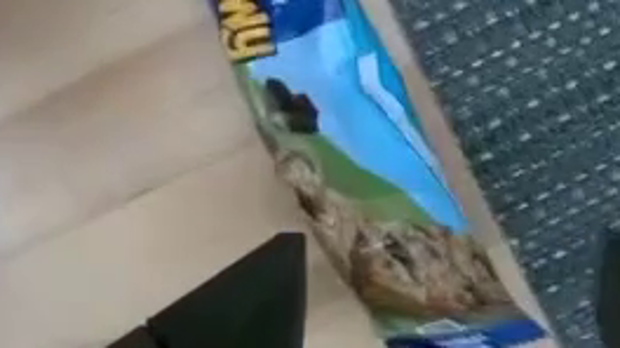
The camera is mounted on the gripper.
From the camera, how far is the blue granola bar located at column 339, row 179 in centimeters?
Answer: 15.7 centimetres
At what distance from the camera does the surface at column 252, row 99 appear in centimeters?
Answer: 16.0 centimetres
Estimate depth: the surface at column 71, row 318. Use centimeters.
Answer: 18.6 centimetres
If I'm looking through this camera, how far away is the surface at column 499, row 88 in centimeters?
Answer: 18.1 centimetres
How far does the surface at column 113, row 64 lie from the point of view of this shot in centimeters?
Answer: 18.1 centimetres
How far from the camera would you say the surface at column 210, row 104 is in centimeters?
Answer: 18.2 centimetres
What distance is the surface at column 318, row 325 from the camera at in centimeters?
Answer: 18.7 centimetres
